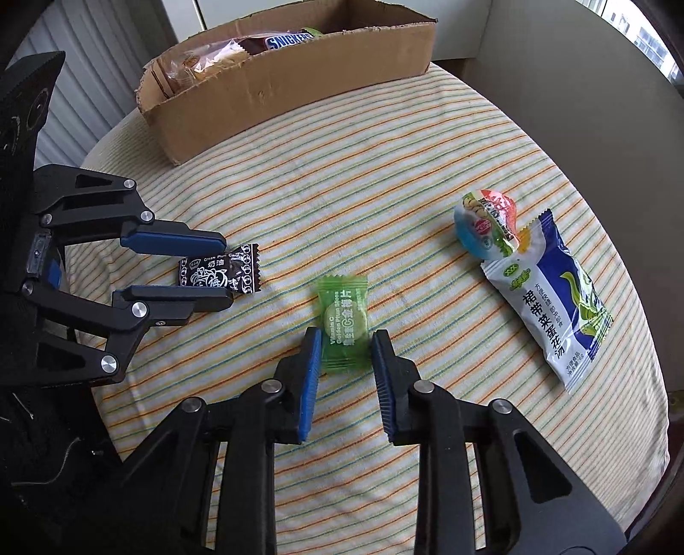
Determine the length of the green candy packet @ 340,293.
1) 0.094 m 2) 0.047 m 3) 0.024 m
-> 2)
